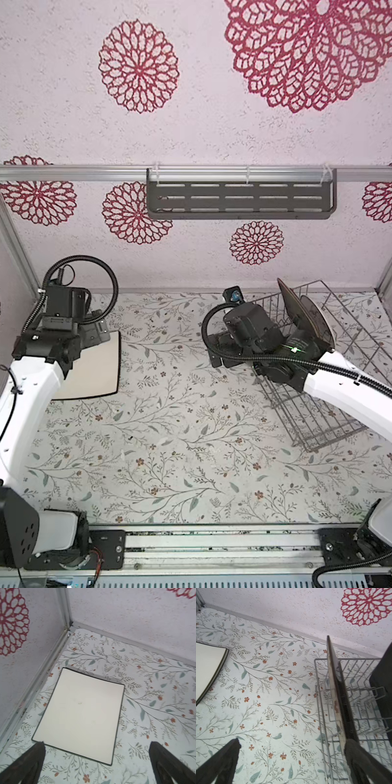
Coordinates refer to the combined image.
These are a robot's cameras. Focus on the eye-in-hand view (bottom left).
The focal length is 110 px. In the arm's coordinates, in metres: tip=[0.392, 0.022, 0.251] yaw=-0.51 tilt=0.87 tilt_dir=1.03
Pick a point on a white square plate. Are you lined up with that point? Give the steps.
White square plate: at (83, 713)
Spot straight below the gripper: (94, 739)
Error right in the picture ≈ -0.031 m
Error up in the picture ≈ 0.068 m
Picture right, in the arm's axes = (cos(yaw), sin(yaw)) = (cos(-0.51), sin(-0.51)) = (0.873, -0.488)
Picture up, in the arm's axes = (-sin(yaw), cos(yaw)) = (0.488, 0.873)
Move = error right × picture right + error up × picture up = -0.031 × (0.873, -0.488) + 0.068 × (0.488, 0.873) = (0.006, 0.074) m
Goal = tip + move = (0.392, 0.022) + (0.006, 0.074) = (0.398, 0.096) m
Length of the move = √(0.006² + 0.074²) = 0.074 m
Lined up (within 0.02 m)? 0.074 ≥ 0.02, so no
